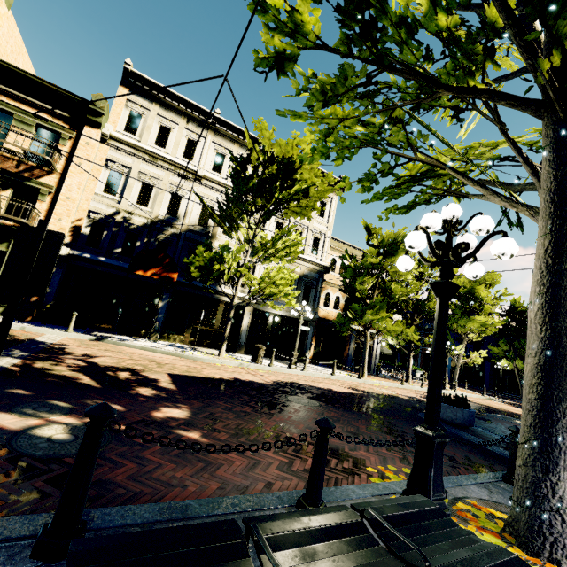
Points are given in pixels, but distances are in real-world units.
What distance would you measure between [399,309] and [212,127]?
18244mm

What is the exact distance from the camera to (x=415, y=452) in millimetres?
3234

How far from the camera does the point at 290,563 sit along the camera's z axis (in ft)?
4.49

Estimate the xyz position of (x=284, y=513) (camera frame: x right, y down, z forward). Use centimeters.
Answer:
(1, 137, 169)

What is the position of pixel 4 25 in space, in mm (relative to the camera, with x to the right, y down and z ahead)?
(-13506, -12518, 13742)

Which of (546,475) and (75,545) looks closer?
(75,545)

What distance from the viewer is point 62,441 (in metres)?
3.37

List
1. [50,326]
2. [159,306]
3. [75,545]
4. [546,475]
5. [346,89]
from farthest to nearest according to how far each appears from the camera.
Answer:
[159,306]
[50,326]
[346,89]
[546,475]
[75,545]

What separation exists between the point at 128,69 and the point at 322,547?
20.9 m

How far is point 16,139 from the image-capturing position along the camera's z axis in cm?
1312

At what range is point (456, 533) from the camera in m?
1.90

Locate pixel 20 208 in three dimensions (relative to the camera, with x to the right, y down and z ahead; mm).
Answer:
(-12161, -3466, 13125)

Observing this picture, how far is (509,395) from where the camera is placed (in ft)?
109

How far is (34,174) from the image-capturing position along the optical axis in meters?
13.4

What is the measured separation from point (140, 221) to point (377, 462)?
15960 millimetres

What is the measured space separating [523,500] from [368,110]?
5.68 metres

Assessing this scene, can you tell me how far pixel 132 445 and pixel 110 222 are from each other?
14.6 metres

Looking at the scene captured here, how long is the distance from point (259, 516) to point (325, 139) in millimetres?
5824

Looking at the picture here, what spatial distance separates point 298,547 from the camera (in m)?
1.47

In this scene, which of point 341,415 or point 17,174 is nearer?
point 341,415

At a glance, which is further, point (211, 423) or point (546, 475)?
point (211, 423)

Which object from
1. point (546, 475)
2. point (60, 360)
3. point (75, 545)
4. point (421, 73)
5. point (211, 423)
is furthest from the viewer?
point (60, 360)

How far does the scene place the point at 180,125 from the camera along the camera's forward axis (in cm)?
1712
